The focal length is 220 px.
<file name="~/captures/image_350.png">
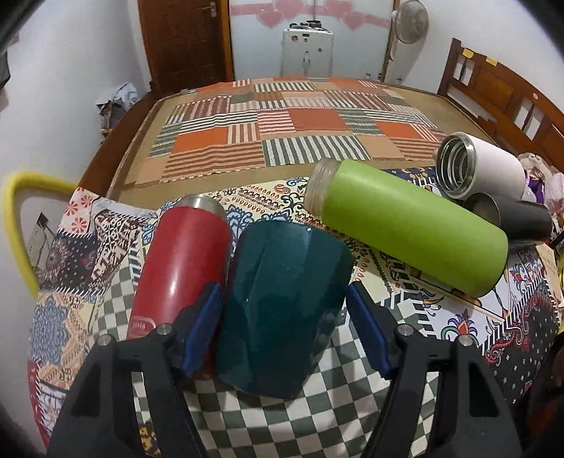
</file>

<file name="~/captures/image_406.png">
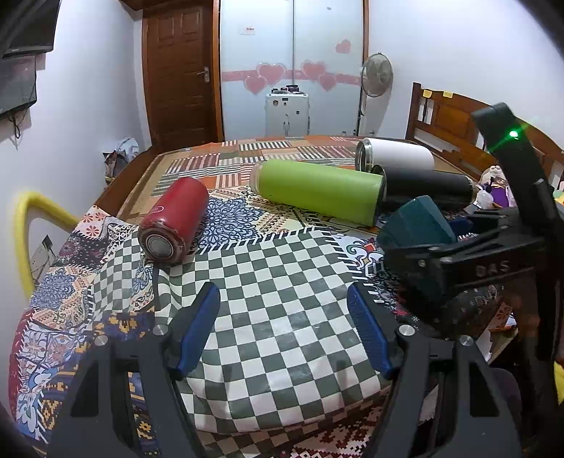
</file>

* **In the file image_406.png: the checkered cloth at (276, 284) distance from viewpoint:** 7.9 inches
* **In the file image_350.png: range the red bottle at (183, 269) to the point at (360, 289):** 3.8 inches
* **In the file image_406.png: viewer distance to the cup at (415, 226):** 6.5 inches
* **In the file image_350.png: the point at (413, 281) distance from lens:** 6.5 inches
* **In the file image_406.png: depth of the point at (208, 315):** 3.8 inches
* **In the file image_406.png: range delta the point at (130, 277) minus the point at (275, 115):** -56.1 inches
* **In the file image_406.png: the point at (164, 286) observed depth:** 6.8 inches
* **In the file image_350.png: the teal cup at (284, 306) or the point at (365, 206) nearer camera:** the teal cup at (284, 306)
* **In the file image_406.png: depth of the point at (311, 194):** 10.6 inches
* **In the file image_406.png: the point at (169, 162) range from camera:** 41.0 inches
